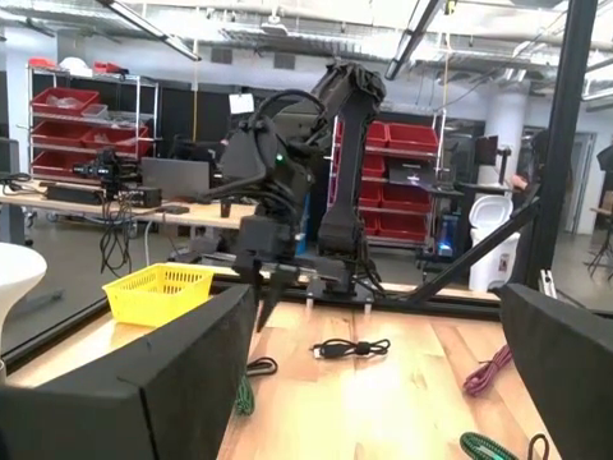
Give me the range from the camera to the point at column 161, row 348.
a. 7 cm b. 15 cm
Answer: a
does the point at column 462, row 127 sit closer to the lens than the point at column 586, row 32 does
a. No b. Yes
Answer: a
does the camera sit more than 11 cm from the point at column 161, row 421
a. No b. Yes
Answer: a
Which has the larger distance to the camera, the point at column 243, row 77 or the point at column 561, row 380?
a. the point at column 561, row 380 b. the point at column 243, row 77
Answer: b
